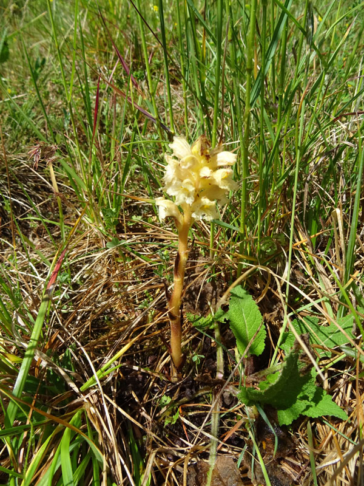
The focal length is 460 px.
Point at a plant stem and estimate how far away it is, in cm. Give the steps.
Pixel: (179, 288)
Edges: (174, 364), (186, 204)
Apparent span = √((186 − 174)² + (364 − 204)²) = 160 px
True span ≈ 11.0 cm
Depth = focal length × true span / apparent span = 460 × 11.0 / 160 = 31.6 cm
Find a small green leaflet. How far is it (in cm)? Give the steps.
Pixel: (293, 392)
Edges: (244, 387), (346, 414)
Apparent span = √((346 − 244)² + (414 − 387)²) = 106 px
True span ≈ 7.4 cm
Depth = focal length × true span / apparent span = 460 × 7.4 / 106 = 32.1 cm
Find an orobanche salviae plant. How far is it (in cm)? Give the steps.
Pixel: (192, 204)
Edges: (175, 366), (202, 135)
Apparent span = √((202 − 175)² + (366 − 135)²) = 233 px
True span ≈ 14.3 cm
Depth = focal length × true span / apparent span = 460 × 14.3 / 233 = 28.2 cm
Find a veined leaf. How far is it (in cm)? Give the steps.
Pixel: (246, 321)
Edges: (235, 287), (257, 355)
Apparent span = √((257 − 235)² + (355 − 287)²) = 71 px
True span ≈ 5.5 cm
Depth = focal length × true span / apparent span = 460 × 5.5 / 71 = 35.6 cm
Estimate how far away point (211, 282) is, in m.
0.384
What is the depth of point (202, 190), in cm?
28.9
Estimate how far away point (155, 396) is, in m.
0.363
